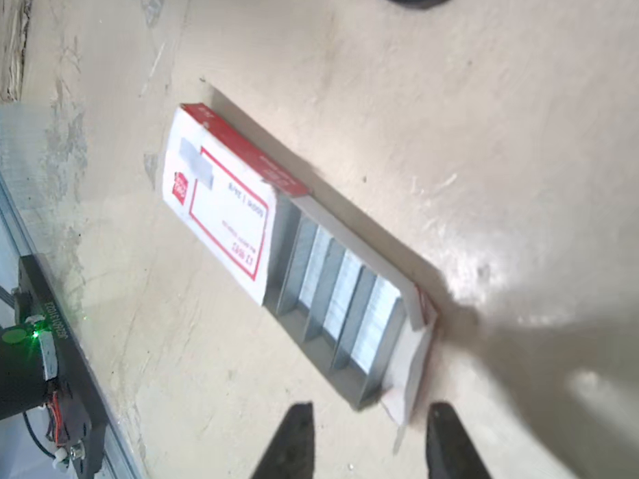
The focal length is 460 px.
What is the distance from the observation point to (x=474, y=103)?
0.323ft

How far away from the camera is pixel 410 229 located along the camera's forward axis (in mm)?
119

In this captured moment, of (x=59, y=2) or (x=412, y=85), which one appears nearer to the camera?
(x=412, y=85)

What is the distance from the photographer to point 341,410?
154 millimetres

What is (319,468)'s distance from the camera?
0.551ft

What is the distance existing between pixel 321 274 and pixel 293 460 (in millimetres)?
60

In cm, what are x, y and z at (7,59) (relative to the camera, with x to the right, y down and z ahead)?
(-25.0, -14.0, 39.2)

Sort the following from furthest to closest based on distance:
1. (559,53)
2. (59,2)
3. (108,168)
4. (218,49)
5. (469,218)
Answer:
(59,2) > (108,168) > (218,49) > (469,218) > (559,53)

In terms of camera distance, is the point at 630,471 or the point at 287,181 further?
the point at 287,181

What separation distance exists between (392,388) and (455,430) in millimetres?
46

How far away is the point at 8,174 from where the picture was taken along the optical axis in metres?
0.508

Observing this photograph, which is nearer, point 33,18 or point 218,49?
point 218,49

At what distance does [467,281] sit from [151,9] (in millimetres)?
188

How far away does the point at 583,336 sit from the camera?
9.0cm

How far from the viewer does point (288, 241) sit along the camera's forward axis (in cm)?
14.8

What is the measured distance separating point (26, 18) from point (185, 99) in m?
0.266

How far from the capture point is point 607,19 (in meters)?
0.075

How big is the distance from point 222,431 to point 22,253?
371 millimetres

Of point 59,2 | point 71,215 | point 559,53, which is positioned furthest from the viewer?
point 71,215

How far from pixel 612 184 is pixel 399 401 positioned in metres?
0.078

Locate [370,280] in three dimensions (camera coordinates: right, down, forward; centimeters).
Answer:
(1.5, 1.0, 13.0)

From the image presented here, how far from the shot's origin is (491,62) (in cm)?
9.3

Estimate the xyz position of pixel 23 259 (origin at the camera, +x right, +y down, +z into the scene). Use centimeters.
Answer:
(-26.6, 1.3, 46.2)
